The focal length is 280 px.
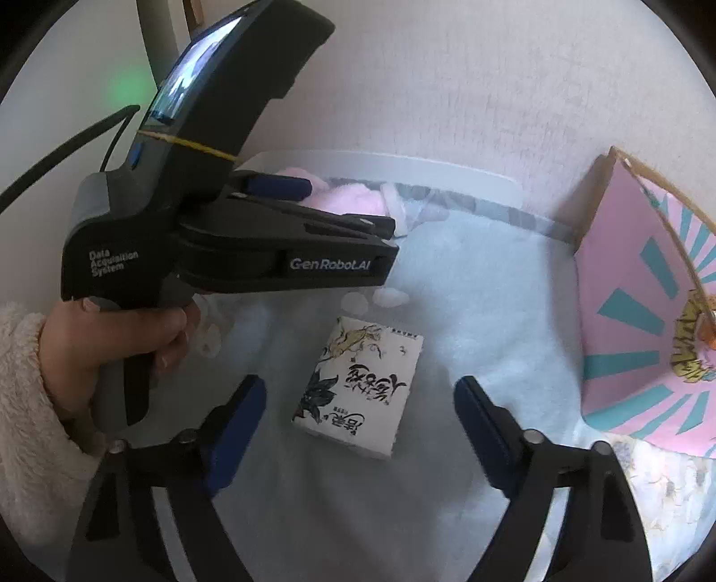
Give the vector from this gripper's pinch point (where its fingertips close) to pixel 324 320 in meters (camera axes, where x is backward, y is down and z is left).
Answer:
(-0.031, -0.026, 0.021)

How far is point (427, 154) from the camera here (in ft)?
0.656

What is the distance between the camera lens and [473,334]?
148 millimetres

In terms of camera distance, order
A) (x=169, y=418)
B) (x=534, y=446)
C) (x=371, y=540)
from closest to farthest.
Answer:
1. (x=534, y=446)
2. (x=371, y=540)
3. (x=169, y=418)

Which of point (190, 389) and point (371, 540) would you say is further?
point (190, 389)

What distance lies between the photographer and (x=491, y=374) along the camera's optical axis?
0.133 metres

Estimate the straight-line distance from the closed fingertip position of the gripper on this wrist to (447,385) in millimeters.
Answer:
44

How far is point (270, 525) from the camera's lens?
0.094 meters

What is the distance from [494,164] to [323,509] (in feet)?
0.819

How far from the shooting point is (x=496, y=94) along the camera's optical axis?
138 mm

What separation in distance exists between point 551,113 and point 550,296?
13.3cm

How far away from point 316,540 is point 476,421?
8.9cm

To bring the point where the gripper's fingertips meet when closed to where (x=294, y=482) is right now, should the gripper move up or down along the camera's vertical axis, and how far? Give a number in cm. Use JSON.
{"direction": "down", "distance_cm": 4.7}

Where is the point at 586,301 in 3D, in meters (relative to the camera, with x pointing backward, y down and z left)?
(-0.147, 0.000, -0.155)

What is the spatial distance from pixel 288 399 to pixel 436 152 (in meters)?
0.204

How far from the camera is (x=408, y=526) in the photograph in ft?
0.307

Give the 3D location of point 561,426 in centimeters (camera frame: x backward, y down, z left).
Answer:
(-10.9, 6.6, -10.7)

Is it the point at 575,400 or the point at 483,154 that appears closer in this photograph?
the point at 575,400

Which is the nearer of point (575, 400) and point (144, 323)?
point (144, 323)

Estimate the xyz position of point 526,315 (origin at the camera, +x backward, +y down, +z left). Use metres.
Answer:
(-0.153, 0.008, -0.104)

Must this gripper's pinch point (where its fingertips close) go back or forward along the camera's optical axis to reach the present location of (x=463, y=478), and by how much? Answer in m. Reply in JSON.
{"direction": "back", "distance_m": 0.025}

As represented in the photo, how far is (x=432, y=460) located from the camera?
0.367 feet

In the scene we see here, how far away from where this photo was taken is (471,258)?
0.183 metres

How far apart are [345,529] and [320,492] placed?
2.2 centimetres

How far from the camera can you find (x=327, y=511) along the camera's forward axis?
0.100 metres

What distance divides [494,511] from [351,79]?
28.6cm

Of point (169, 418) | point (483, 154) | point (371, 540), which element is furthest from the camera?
point (483, 154)
